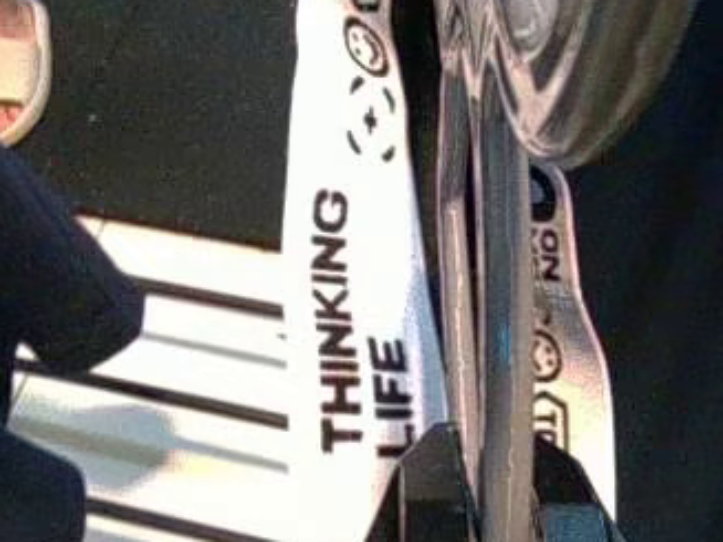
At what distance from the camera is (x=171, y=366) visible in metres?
0.976

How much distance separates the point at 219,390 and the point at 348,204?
0.836 meters

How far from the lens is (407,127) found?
0.472 feet

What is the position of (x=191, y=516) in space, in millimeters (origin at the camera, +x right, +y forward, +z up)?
(-169, 878, -244)

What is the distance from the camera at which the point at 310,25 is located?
148mm

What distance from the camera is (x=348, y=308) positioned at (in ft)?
0.425

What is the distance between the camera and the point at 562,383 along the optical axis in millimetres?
132

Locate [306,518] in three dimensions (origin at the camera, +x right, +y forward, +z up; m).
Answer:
(-0.007, 0.115, -0.032)

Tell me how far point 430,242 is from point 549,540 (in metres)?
0.067

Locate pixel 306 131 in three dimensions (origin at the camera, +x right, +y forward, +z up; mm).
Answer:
(-9, 142, 22)

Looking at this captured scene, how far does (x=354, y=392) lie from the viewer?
123 millimetres

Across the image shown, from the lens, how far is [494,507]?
0.076 metres

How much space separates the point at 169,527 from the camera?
85.6cm

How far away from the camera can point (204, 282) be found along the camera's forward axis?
104.3 cm

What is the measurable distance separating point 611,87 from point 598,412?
0.083 meters
